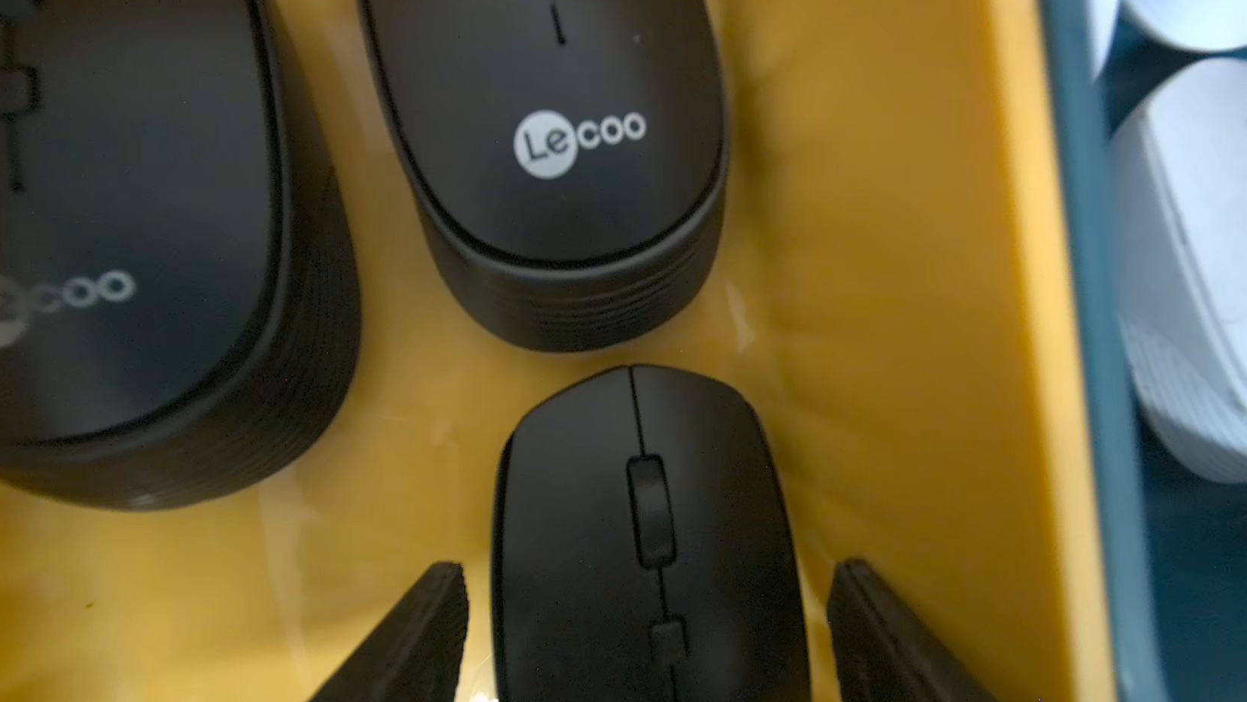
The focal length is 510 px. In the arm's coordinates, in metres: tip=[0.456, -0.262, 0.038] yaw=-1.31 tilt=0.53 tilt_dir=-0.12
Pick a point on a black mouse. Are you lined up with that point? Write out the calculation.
Black mouse: at (648, 517)
Spot straight below the gripper: (645, 590)
Gap right in the image ≈ -0.001 m
Gap up in the image ≈ 0.016 m
Image right, in the arm's axes = (cos(yaw), sin(yaw)) = (cos(-1.31), sin(-1.31)) = (0.258, -0.966)
Image up, in the arm's axes = (-sin(yaw), cos(yaw)) = (0.966, 0.258)
Move = gap right × image right + gap up × image up = -0.001 × (0.258, -0.966) + 0.016 × (0.966, 0.258) = (0.015, 0.005) m
Goal = tip + move = (0.456, -0.262) + (0.015, 0.005) = (0.471, -0.257) m
Distance to move = √(0.015² + 0.005²) = 0.016 m
Lined up (within 0.02 m)? 0.016 < 0.02, so yes
